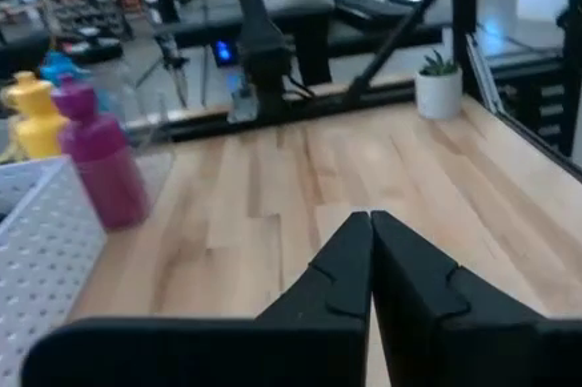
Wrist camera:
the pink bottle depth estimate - 49.2 centimeters
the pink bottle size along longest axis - 20.0 centimeters
